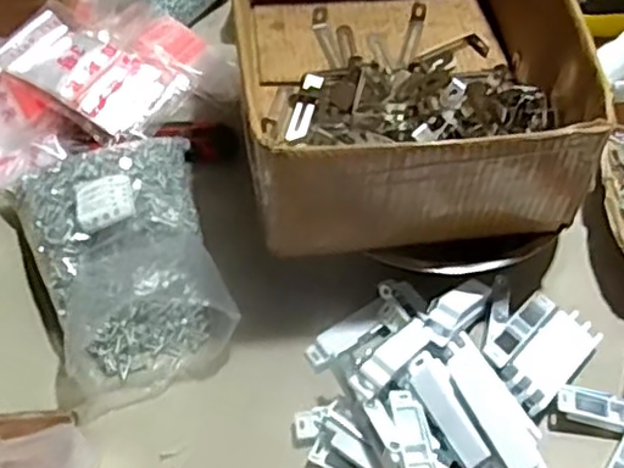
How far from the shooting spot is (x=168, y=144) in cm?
71.3

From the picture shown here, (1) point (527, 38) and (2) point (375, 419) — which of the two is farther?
(1) point (527, 38)

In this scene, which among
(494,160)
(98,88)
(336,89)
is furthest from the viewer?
(98,88)

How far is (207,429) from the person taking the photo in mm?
594

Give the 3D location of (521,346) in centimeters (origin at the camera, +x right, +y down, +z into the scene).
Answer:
(16.0, 8.6, 59.3)

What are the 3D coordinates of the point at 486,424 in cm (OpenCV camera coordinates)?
(12.2, 13.3, 54.3)

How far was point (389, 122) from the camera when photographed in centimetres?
64.1

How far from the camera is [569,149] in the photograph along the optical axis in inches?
20.56

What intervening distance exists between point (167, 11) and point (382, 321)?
0.421m

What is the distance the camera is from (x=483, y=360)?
1.894ft

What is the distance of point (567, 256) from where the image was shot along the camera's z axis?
674 millimetres

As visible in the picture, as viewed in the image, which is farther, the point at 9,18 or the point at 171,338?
the point at 9,18

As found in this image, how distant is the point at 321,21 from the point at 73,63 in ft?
0.769

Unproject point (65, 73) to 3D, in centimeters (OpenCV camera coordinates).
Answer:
(-22.8, -14.9, 73.3)

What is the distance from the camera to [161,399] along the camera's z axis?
0.605 m

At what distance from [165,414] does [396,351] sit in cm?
18.3

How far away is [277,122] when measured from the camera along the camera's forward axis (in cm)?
66.4

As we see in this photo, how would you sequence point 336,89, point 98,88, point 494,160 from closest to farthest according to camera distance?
point 494,160 → point 336,89 → point 98,88

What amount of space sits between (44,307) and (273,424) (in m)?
0.208

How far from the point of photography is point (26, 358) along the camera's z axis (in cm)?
62.6

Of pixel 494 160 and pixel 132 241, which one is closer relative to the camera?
pixel 494 160

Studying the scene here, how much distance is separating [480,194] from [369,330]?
0.474 feet

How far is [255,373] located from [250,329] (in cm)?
3.7
